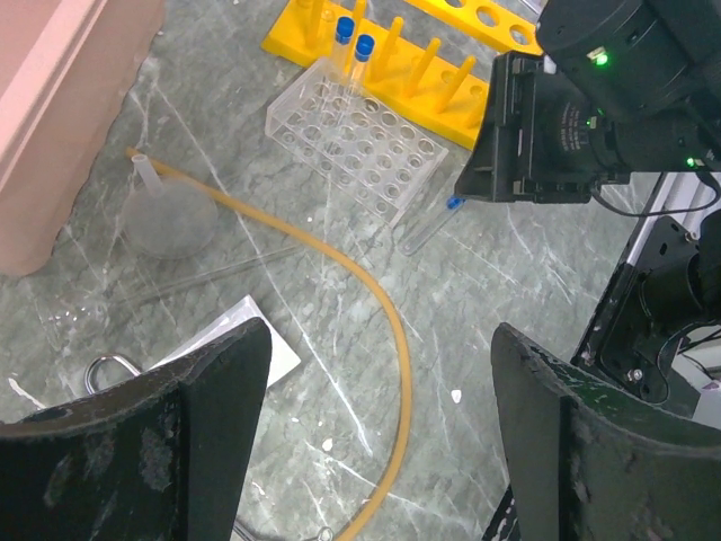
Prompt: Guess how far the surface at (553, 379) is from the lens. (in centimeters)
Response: Close to 9.4 cm.

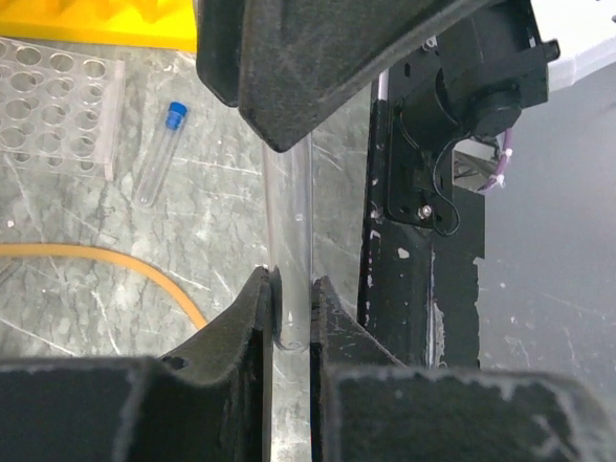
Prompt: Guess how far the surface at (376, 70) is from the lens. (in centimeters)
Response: Close to 8.2 cm.

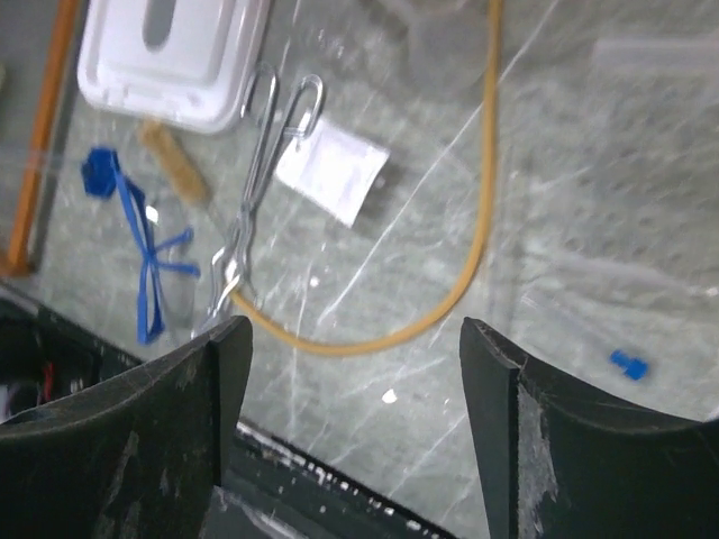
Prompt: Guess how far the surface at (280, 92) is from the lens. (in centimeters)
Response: Close to 40.7 cm.

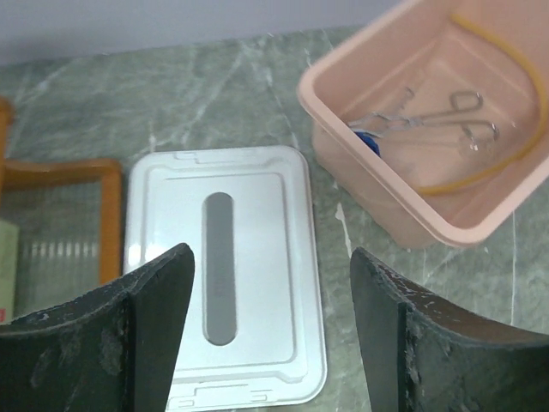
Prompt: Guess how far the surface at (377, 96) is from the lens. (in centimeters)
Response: Close to 47.1 cm.

